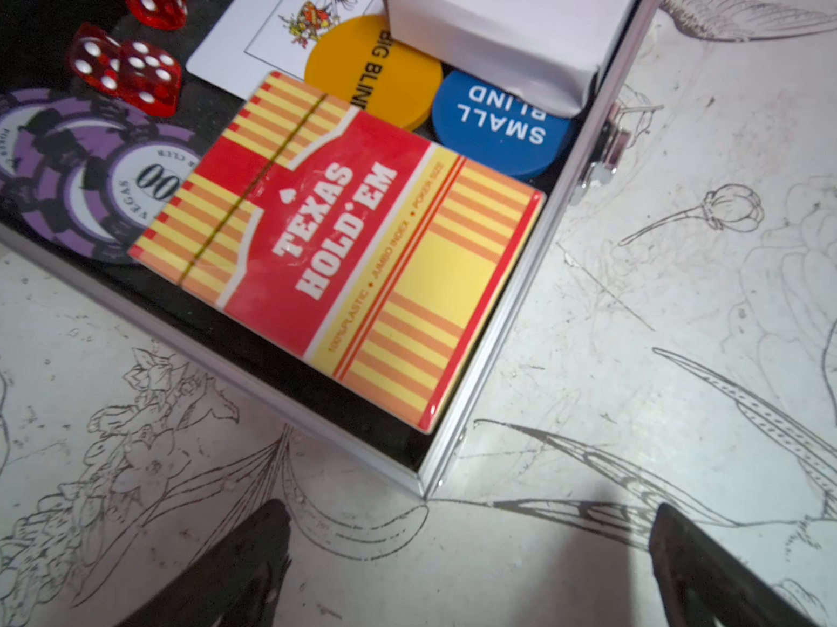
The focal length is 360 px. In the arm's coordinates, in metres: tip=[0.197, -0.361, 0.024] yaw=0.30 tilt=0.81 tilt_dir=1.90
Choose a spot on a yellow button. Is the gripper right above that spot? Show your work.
Yellow button: pixel (366, 68)
Where the gripper would land: (473, 515)
Error right in the image ≈ -0.035 m
Error up in the image ≈ 0.132 m
Image right, in the arm's axes = (cos(yaw), sin(yaw)) = (cos(0.30), sin(0.30)) = (0.955, 0.296)
Image up, in the arm's axes = (-sin(yaw), cos(yaw)) = (-0.296, 0.955)
Move = error right * image right + error up * image up = -0.035 * (0.955, 0.296) + 0.132 * (-0.296, 0.955) = (-0.072, 0.116) m
Goal = tip + move = (0.197, -0.361) + (-0.072, 0.116) = (0.125, -0.245) m
Length of the move = sqrt((-0.072)^2 + 0.116^2) = 0.137 m
Lined up (within 0.02 m)? 0.137 >= 0.02, so no
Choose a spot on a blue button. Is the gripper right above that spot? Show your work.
Blue button: pixel (489, 126)
Where the gripper would land: (473, 515)
Error right in the image ≈ 0.007 m
Error up in the image ≈ 0.106 m
Image right, in the arm's axes = (cos(yaw), sin(yaw)) = (cos(0.30), sin(0.30)) = (0.955, 0.296)
Image up, in the arm's axes = (-sin(yaw), cos(yaw)) = (-0.296, 0.955)
Move = error right * image right + error up * image up = 0.007 * (0.955, 0.296) + 0.106 * (-0.296, 0.955) = (-0.025, 0.103) m
Goal = tip + move = (0.197, -0.361) + (-0.025, 0.103) = (0.172, -0.258) m
Length of the move = sqrt((-0.025)^2 + 0.103^2) = 0.106 m
Lined up (within 0.02 m)? 0.106 >= 0.02, so no
